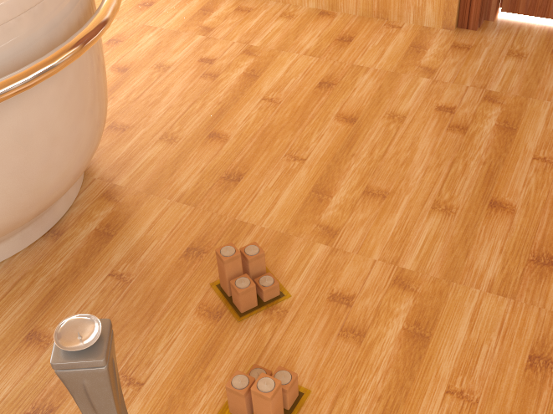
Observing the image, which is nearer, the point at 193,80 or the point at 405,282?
the point at 405,282

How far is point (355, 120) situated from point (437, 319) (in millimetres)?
791

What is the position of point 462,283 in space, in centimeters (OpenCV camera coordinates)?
(43, 18, 171)

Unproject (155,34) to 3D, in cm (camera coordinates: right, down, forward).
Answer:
(-44, -63, 272)

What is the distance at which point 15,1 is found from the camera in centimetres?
141

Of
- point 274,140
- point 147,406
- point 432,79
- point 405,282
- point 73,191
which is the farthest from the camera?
point 432,79

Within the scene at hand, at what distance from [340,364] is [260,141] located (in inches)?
32.7

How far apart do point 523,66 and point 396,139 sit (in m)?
0.58

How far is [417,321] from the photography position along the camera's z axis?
164cm

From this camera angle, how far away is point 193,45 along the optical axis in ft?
8.65

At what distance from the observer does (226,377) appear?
1.55m

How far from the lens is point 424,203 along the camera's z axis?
1.93m

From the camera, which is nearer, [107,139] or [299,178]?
[299,178]

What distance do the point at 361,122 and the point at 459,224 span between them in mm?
507

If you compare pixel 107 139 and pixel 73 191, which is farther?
pixel 107 139

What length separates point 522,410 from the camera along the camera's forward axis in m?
1.46

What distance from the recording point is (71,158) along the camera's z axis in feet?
5.68

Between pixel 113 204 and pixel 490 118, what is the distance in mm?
1122

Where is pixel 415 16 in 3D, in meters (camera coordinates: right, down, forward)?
(0.49, -0.67, 2.64)

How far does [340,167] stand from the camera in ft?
6.78

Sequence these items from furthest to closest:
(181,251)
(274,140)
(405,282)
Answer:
(274,140), (181,251), (405,282)

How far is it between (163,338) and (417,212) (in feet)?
2.38

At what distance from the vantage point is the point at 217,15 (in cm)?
280
